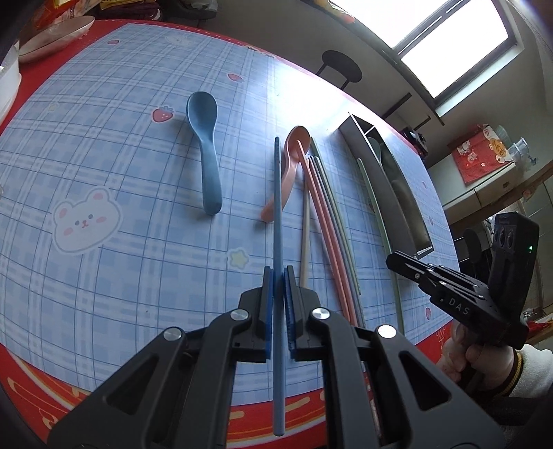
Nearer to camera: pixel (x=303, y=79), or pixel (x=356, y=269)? Pixel (x=356, y=269).
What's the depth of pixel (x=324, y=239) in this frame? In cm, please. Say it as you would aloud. Twenty-three centimetres.
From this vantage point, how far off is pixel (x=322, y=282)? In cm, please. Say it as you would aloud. Twenty-one centimetres.
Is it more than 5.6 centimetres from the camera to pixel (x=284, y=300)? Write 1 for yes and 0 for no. 1
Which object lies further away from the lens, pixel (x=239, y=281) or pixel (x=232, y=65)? Pixel (x=232, y=65).
